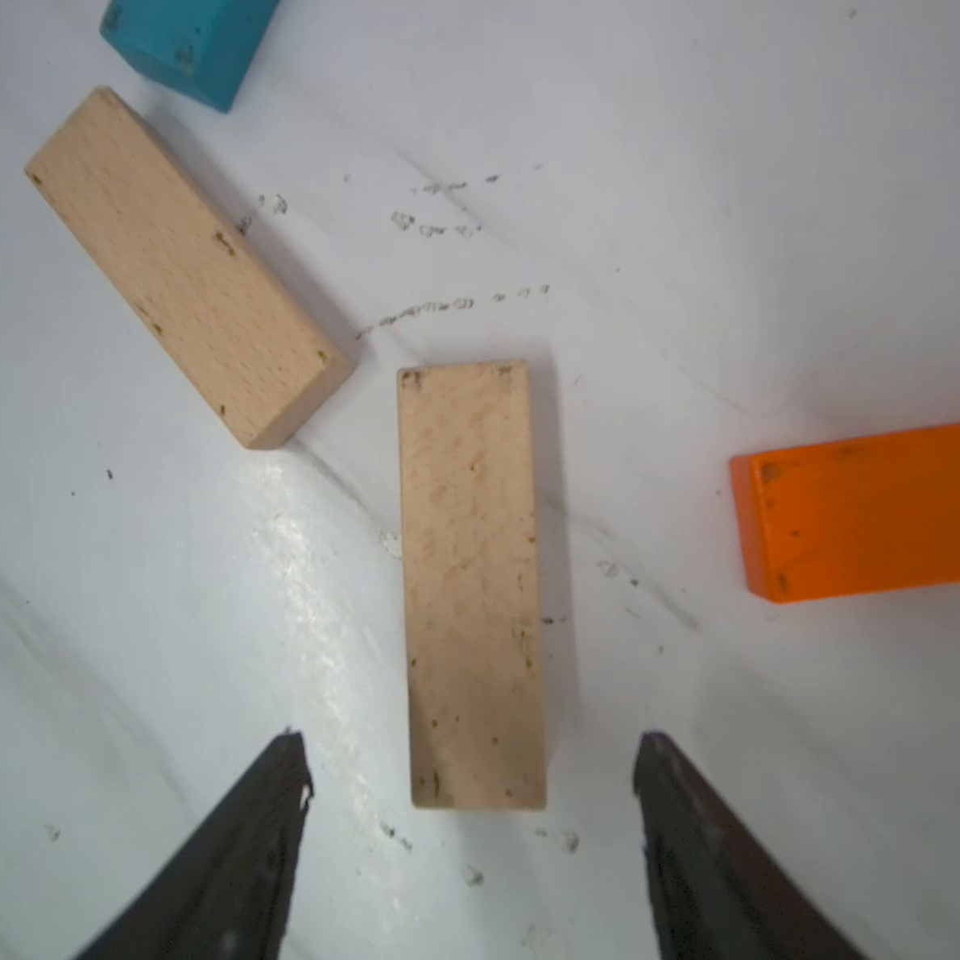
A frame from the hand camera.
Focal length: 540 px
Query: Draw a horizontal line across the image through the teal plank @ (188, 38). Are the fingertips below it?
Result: Yes.
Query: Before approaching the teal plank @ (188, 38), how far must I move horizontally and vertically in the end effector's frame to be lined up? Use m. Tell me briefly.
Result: Move the gripper 0.066m to the left and 0.114m up.
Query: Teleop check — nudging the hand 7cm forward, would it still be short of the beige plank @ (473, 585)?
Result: No
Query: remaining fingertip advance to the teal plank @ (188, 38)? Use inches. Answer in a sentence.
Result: The teal plank @ (188, 38) lies ahead of the gripper tips, along the gripper axis, by 3.6in.
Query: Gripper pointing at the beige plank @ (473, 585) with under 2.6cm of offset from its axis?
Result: Yes
